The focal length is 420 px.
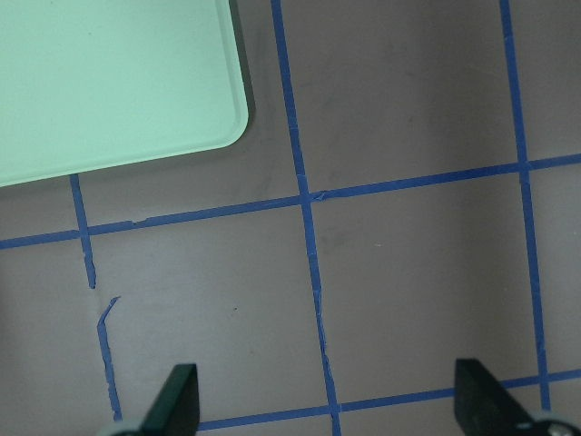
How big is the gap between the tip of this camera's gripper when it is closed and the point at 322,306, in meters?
0.31

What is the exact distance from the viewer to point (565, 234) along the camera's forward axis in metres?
0.46

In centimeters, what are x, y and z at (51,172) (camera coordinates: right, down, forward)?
(-26.1, -5.1, 45.6)

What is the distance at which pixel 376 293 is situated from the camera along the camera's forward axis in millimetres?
470

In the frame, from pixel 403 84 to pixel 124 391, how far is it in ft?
1.51

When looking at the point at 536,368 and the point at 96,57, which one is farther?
the point at 536,368

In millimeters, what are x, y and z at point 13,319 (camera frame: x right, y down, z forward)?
(-314, 113, 473)

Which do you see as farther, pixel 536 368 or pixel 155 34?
pixel 536 368

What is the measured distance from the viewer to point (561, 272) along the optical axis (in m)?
0.47

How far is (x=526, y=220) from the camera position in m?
0.46

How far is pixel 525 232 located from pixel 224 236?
33.1 cm

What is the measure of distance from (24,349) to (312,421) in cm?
33.8

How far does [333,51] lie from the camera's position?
446 millimetres

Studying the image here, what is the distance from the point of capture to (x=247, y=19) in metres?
0.44

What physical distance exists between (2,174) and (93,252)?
12.9cm

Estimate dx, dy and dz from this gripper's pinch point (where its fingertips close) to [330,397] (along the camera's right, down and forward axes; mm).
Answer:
(33, 145, 321)

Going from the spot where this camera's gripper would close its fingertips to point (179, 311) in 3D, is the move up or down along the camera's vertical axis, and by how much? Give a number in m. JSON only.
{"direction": "down", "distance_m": 0.045}

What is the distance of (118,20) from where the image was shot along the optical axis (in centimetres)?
44.1

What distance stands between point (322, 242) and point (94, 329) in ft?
0.90

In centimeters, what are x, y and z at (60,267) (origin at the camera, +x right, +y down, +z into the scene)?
(-25.7, 5.3, 46.8)

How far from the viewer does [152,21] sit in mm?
442

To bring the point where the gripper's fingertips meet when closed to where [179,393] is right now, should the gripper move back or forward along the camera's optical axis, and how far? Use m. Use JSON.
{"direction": "back", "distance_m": 0.036}

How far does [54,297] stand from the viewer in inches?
18.55

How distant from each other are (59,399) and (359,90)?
48.5 cm
